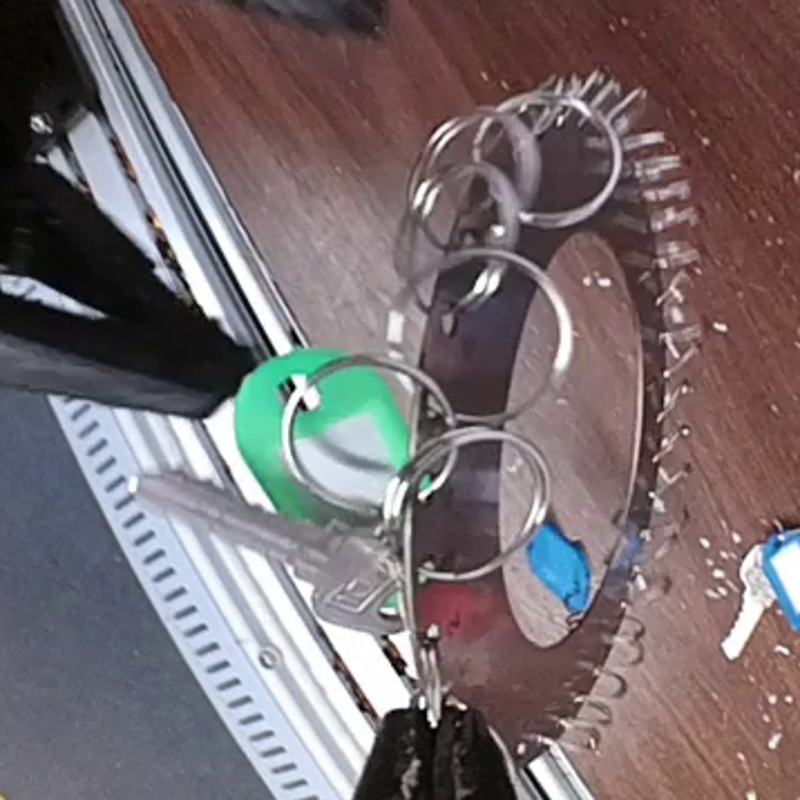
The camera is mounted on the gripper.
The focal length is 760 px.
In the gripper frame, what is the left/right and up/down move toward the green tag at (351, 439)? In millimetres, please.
left: 11 millimetres, then up: 33 millimetres
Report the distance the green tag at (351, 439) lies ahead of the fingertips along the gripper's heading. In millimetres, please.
approximately 25 millimetres
